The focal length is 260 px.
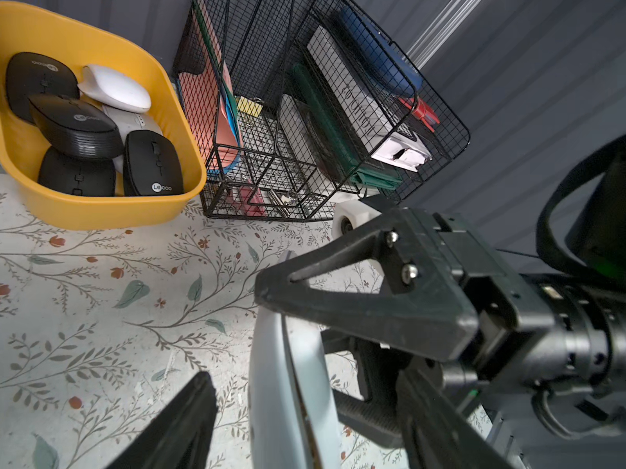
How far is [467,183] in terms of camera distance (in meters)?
0.595

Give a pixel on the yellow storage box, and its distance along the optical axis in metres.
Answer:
(99,211), 0.227 metres

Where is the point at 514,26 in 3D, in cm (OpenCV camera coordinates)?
(39.7, -38.5, 53.2)

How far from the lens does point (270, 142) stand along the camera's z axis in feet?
1.773

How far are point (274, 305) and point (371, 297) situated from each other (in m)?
0.033

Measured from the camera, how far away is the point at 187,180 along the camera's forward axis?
310 mm

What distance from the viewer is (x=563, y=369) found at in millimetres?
115

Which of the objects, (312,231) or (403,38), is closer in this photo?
(312,231)

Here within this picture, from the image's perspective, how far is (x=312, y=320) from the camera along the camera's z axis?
0.088m

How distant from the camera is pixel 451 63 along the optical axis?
614 mm

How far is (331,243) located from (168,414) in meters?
0.074

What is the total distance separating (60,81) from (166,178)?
0.152m

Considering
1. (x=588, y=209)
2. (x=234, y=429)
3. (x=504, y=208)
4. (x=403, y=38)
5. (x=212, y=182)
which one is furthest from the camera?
(x=403, y=38)

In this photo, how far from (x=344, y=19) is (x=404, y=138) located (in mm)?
218

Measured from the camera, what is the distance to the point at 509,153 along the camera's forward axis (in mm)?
541

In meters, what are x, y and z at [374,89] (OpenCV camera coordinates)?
(0.095, -0.210, 0.410)

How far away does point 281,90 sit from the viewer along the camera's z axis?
22.42 inches
